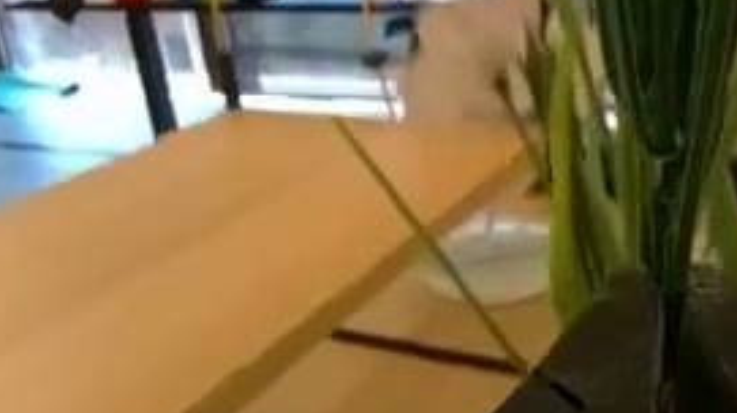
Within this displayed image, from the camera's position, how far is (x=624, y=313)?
0.088 m

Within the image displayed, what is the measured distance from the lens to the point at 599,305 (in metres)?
0.091

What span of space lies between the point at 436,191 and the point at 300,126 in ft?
0.430

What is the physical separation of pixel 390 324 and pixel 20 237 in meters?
0.246

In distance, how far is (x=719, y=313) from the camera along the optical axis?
0.281ft

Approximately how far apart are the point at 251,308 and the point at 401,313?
0.954 ft

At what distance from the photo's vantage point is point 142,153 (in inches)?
17.84

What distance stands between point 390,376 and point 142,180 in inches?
7.01

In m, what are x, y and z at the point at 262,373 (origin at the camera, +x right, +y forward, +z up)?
(-0.028, 0.259, -0.046)

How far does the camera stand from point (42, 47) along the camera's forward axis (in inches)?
190.41

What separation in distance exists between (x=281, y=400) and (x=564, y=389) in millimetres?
445

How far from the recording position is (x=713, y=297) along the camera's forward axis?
0.299ft

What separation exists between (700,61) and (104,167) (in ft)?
1.233

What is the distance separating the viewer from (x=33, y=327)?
0.297m

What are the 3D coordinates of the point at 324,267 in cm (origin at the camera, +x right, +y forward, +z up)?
(-1.3, 30.2, -2.0)

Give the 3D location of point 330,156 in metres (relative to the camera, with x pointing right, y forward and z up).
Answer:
(-0.015, 0.410, 0.023)

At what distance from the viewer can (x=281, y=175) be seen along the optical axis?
395 mm

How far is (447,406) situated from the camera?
469 millimetres
